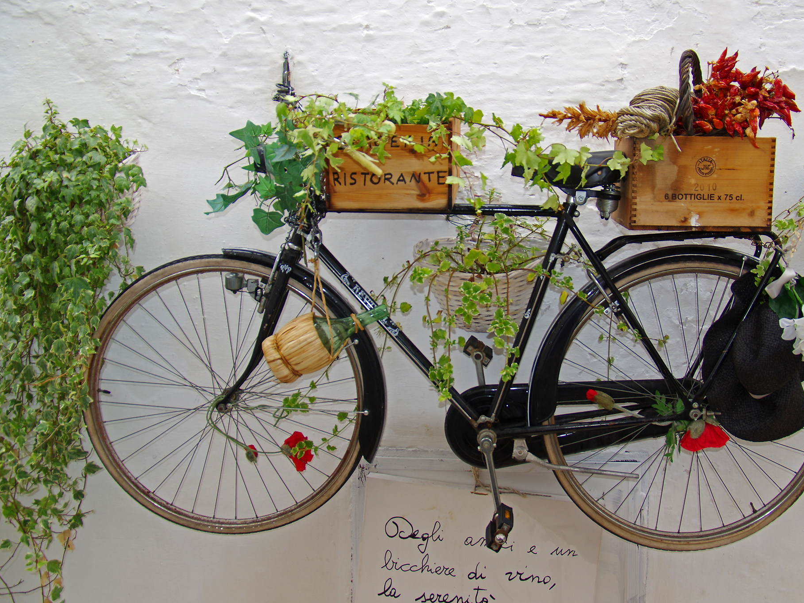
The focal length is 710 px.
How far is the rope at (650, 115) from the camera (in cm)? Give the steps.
Edges: (617, 111), (674, 111)
Physical size ≈ 13.2 cm
Size in pixels = 674 - 617 = 57 px
Depth = focal length × physical size / size in pixels = 710 × 13.2 / 57 = 164.4 cm
